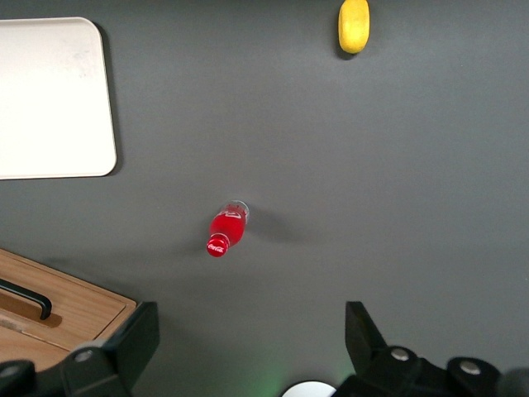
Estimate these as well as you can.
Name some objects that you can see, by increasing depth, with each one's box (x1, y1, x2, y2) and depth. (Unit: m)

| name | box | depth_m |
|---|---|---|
| red coca-cola bottle | [207, 200, 250, 257] | 0.466 |
| wooden drawer cabinet | [0, 250, 136, 371] | 0.566 |
| white tray | [0, 17, 116, 179] | 0.583 |

